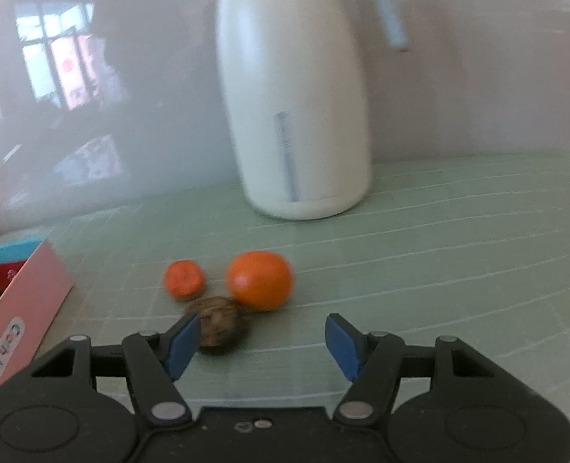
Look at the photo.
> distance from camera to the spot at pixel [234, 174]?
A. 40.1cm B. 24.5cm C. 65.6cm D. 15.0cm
A
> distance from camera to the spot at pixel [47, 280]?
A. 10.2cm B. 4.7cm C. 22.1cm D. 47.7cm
C
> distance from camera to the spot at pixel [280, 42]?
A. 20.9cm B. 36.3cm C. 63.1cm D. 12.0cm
A
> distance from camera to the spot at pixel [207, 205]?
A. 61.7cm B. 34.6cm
B
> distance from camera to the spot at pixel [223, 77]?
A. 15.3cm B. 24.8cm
B
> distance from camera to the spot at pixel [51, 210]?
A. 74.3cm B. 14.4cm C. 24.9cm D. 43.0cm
D
